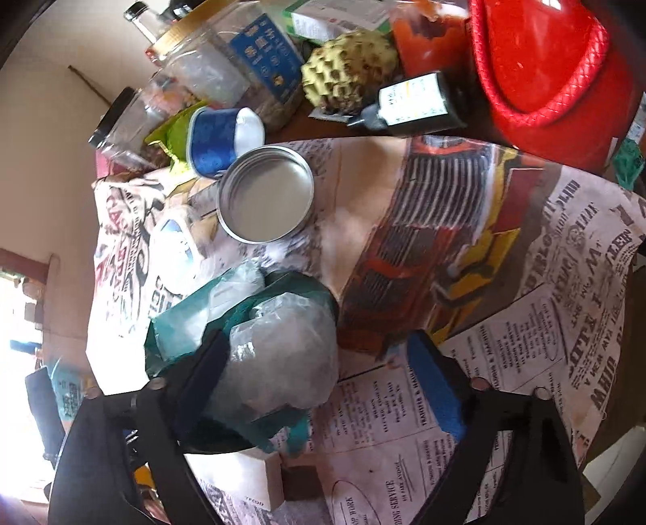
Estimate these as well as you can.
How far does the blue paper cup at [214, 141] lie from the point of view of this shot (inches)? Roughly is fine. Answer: Roughly 7 inches.
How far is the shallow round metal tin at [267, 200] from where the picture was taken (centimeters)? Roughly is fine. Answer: Maybe 18 centimeters.
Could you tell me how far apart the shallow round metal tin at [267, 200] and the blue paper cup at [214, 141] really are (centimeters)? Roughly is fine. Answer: Around 7 centimeters.
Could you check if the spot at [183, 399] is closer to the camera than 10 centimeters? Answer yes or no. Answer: yes
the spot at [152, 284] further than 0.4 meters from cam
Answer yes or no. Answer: no
